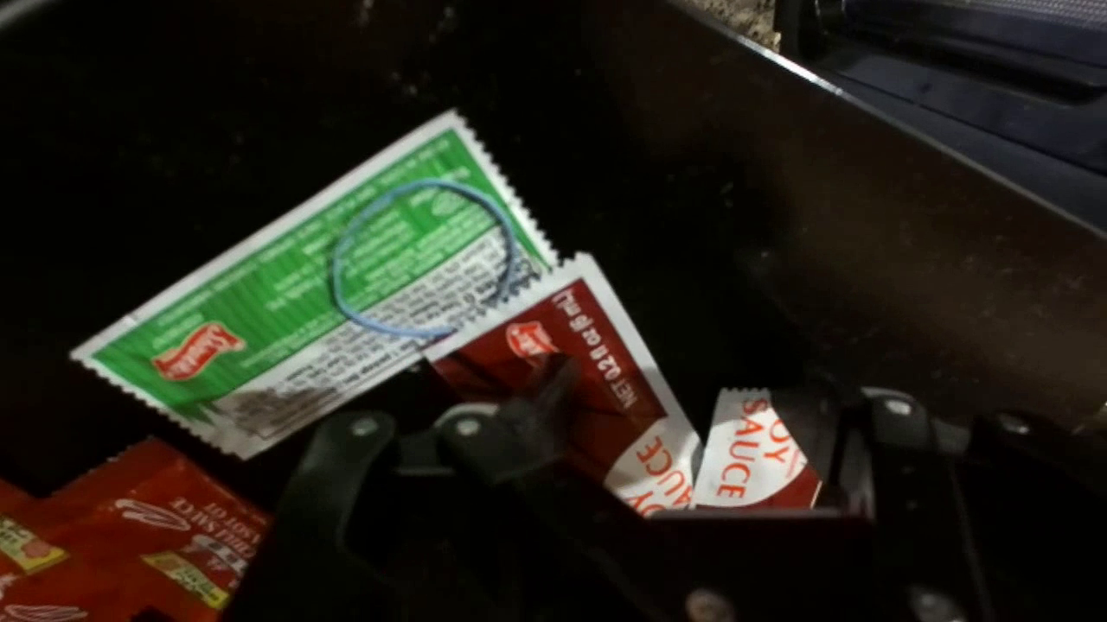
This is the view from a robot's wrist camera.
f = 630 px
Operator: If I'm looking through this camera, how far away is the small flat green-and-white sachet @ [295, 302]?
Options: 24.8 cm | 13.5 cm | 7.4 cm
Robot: 13.5 cm
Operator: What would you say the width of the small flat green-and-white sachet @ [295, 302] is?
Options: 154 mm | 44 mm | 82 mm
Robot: 44 mm
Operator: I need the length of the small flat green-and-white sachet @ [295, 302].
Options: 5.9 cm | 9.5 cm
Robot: 9.5 cm
